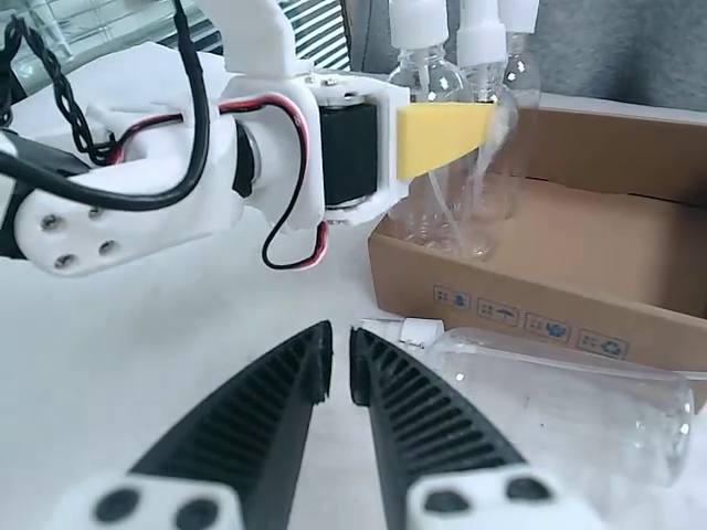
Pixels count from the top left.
The surface at (674,23) is how far from the camera? Roughly is fine.
16 inches
From this vantage point, how far off is the surface at (177,457)? Roughly is fine.
3 inches
Any idea how far the surface at (177,457) is from the surface at (674,23)? Roughly is fine.
19 inches
